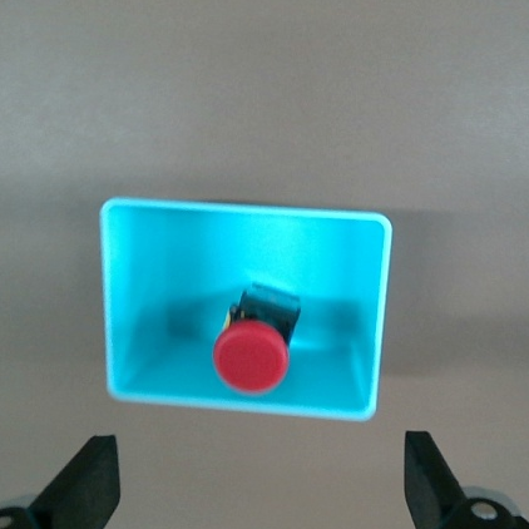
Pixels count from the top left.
Measure the width of the red button from the image. I need it in cm. 3.7 centimetres
I need the actual distance from the red button at <250, 352> to the blue bin at <181, 261>, not the on-screen one. I need it in cm. 10.3 centimetres
depth from camera for the red button
I need it in cm. 24.1 centimetres
How far does the blue bin lie from the point of view of this shot? I need it in cm. 31.7 centimetres
